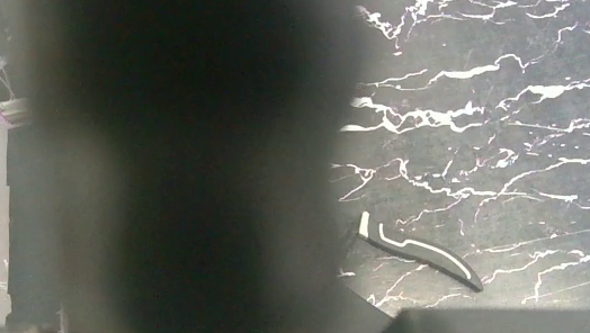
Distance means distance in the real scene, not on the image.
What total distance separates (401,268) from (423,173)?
0.278 ft

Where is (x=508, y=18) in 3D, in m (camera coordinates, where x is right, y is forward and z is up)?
(0.201, 0.486, 0.141)

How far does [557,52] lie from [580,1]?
2.51 inches

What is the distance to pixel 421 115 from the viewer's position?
0.448 meters

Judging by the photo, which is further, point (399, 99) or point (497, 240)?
point (399, 99)

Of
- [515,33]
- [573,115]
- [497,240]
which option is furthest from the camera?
[515,33]

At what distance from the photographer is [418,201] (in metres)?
0.415

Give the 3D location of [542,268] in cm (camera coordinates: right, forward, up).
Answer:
(18.8, 38.7, -7.8)

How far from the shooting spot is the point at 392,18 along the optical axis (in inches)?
19.52

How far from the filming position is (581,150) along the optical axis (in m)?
0.426

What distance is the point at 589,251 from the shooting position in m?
0.391

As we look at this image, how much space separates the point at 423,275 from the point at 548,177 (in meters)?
0.134

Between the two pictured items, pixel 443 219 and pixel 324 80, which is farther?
pixel 324 80

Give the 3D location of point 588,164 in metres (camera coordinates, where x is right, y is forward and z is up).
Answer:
(0.239, 0.420, 0.001)

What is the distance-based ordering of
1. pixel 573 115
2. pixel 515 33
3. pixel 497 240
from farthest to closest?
1. pixel 515 33
2. pixel 573 115
3. pixel 497 240

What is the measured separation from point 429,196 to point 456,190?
0.89 inches

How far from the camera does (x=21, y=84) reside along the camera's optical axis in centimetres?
49.1

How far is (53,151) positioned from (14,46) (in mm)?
114

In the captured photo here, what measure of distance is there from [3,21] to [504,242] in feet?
1.401

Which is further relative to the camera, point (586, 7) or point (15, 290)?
point (586, 7)

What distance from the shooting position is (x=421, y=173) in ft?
1.395

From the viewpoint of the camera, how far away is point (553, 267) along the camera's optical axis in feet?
1.271

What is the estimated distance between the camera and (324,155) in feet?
1.436
